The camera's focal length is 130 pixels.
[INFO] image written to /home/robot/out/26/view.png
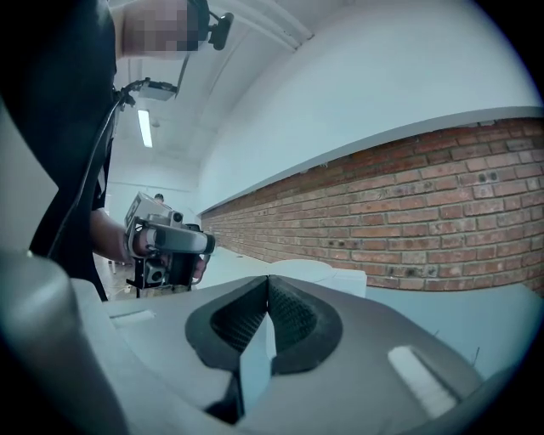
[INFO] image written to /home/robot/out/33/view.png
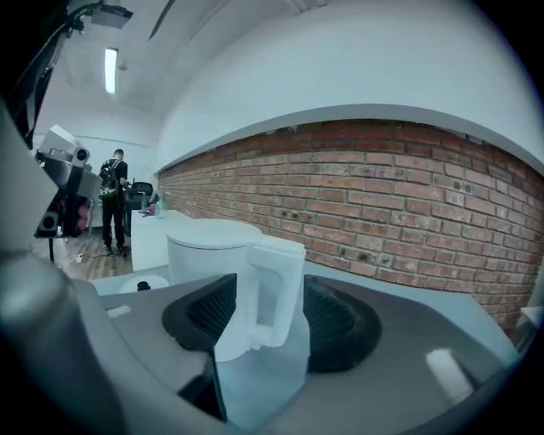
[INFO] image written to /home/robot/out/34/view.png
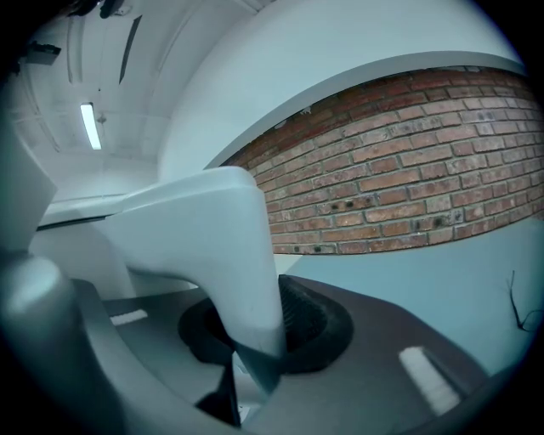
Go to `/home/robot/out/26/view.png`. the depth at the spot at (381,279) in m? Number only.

0.44

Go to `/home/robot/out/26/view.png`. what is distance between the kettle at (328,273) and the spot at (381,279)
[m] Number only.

0.51

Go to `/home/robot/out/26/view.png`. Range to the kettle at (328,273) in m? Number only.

0.20

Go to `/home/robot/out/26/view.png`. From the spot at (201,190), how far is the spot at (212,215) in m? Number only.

0.92

